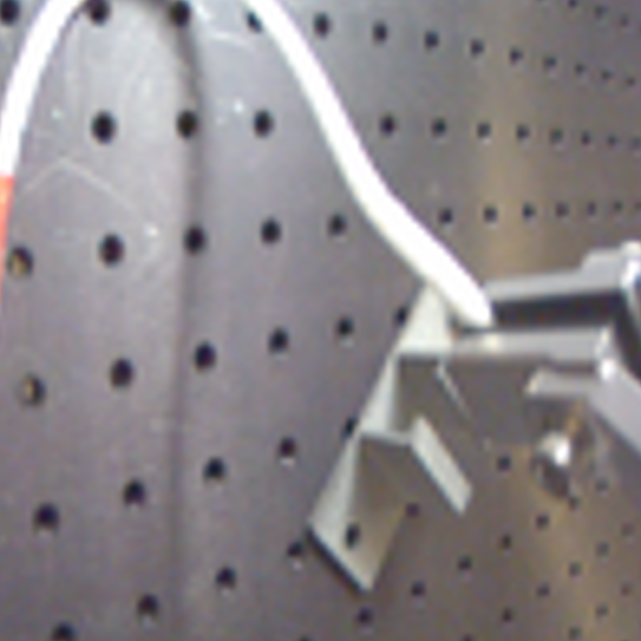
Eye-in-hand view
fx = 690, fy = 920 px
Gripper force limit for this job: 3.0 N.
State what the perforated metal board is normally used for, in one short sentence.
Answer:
It is normally used for mounting and fastening equipment in place.
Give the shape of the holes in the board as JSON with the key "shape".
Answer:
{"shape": "round"}
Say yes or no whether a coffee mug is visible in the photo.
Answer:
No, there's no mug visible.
Estimate depth: the point at (369, 304).
Answer:
0.226 m.
In terms of depth, which comes first from the camera: the point at (493, 134) or the point at (382, 526)?
Answer:
The point at (382, 526).
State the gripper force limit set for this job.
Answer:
3.0 N
